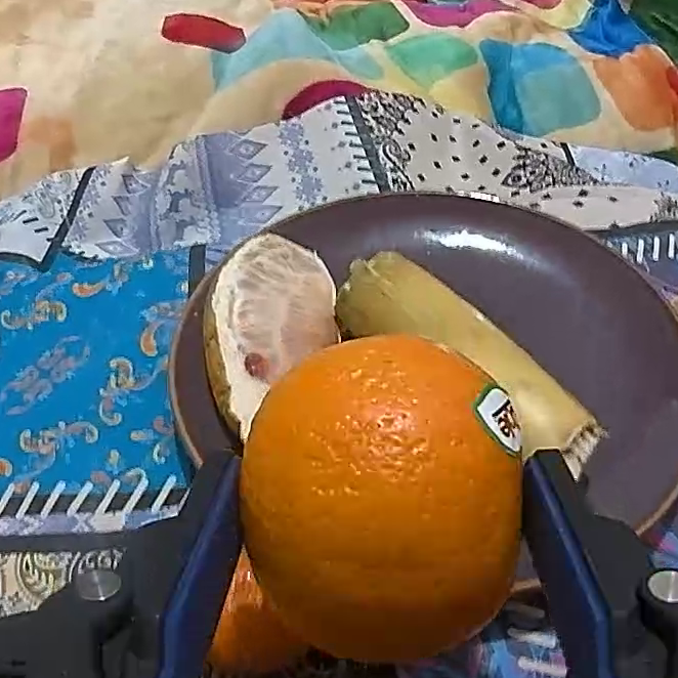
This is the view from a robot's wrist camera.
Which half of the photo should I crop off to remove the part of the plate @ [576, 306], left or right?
right
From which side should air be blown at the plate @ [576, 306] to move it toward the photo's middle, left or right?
right
